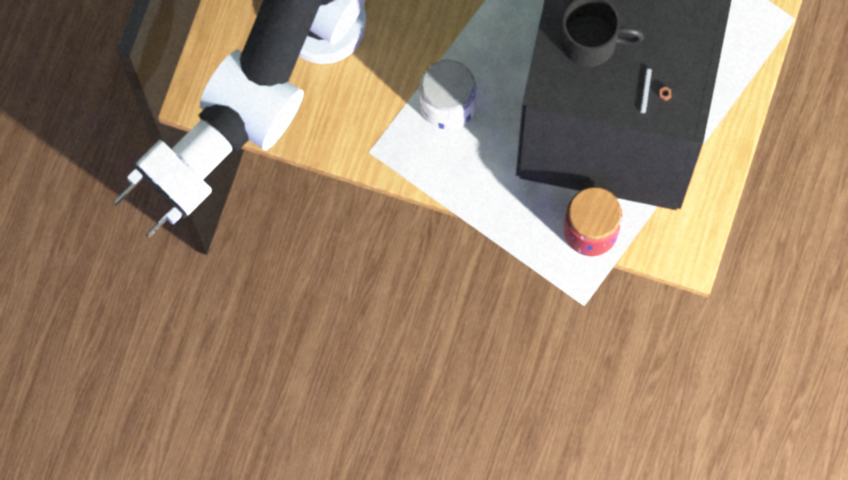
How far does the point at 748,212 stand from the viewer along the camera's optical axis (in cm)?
526.1

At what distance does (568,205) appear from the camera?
4.203 m

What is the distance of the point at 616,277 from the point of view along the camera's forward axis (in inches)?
206.13

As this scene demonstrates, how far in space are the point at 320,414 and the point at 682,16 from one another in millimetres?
1495

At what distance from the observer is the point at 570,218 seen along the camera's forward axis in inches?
164.56

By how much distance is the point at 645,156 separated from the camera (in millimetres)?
4040

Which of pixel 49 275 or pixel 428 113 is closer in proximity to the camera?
pixel 428 113

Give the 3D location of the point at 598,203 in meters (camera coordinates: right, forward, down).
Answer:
(0.262, 4.184, -0.055)

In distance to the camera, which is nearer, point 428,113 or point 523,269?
point 428,113

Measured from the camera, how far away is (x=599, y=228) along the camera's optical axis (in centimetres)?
417.5

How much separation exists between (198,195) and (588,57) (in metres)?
0.594

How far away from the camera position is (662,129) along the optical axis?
12.844 feet

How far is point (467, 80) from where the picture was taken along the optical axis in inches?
166.96

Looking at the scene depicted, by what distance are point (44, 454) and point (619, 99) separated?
1691 millimetres

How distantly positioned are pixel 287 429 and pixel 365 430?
0.475 ft

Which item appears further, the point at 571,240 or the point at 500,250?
the point at 500,250

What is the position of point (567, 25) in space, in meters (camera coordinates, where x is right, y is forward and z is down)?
(0.203, 3.942, -0.303)
